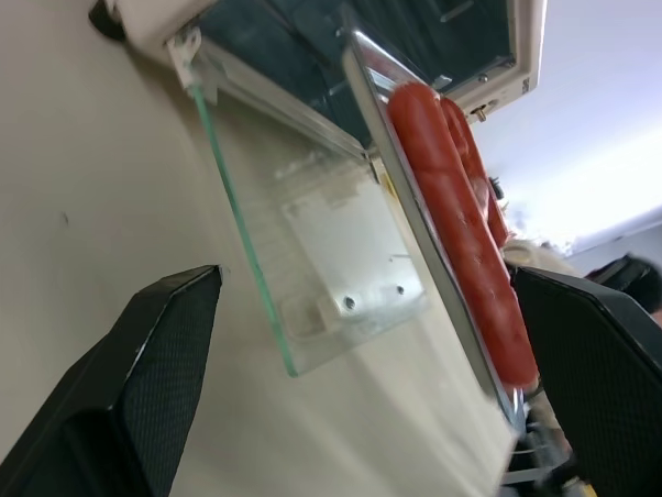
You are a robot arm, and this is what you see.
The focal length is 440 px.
Which of point (x=343, y=378) or point (x=317, y=459) is the shorter distance from the camera? Use a full sentence.

Between point (x=343, y=378) and point (x=317, y=459), the one that comes first in depth is point (x=317, y=459).

Depth reading at point (x=178, y=155)? Roughly is fine. Use a full sentence.

The depth of point (x=178, y=155) is 0.20m.

Which of point (x=504, y=450) and point (x=179, y=415) is the camera farther from? Use a full sentence.

Between point (x=504, y=450) and point (x=179, y=415), the more distant from the lens is point (x=504, y=450).

